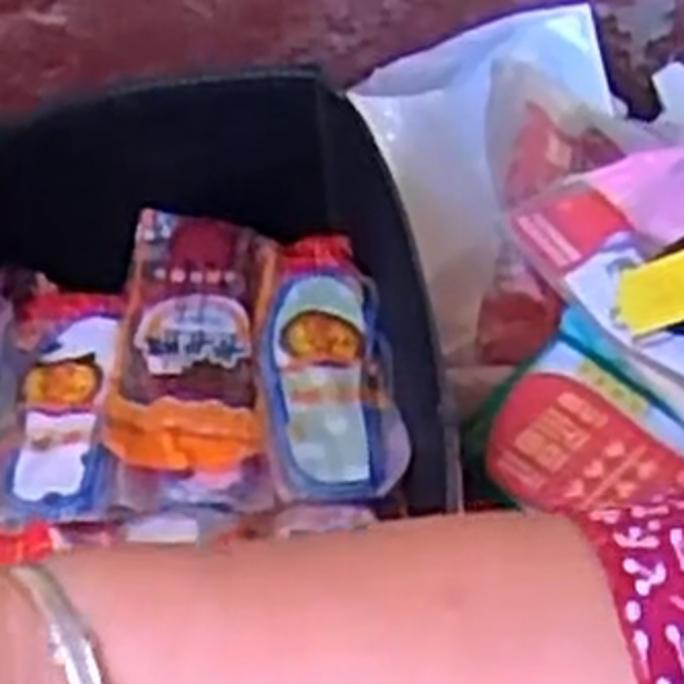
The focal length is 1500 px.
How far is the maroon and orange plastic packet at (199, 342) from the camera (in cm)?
86.3
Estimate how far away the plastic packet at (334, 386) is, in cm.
87.0
